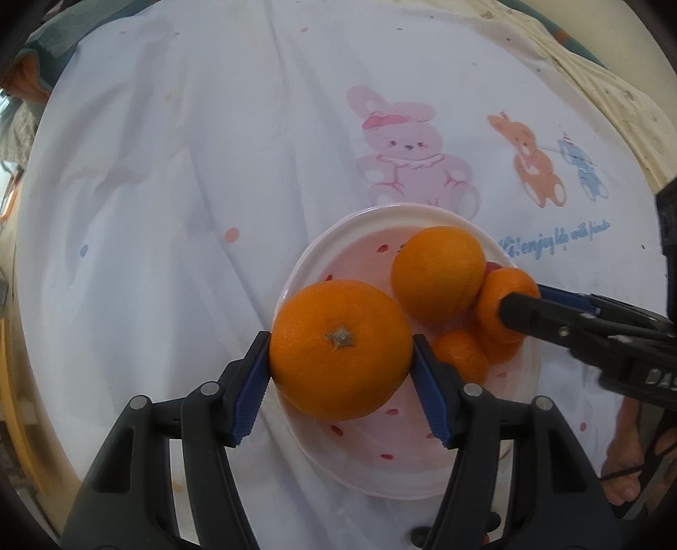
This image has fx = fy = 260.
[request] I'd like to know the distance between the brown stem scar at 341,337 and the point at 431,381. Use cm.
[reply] ~3.6 cm
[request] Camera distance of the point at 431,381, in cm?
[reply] ~8.1 cm
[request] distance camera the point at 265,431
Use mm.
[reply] ~124 mm
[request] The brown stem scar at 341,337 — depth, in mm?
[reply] ~89 mm
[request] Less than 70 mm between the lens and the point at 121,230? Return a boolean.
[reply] False
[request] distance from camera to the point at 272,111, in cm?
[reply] ~18.9 cm
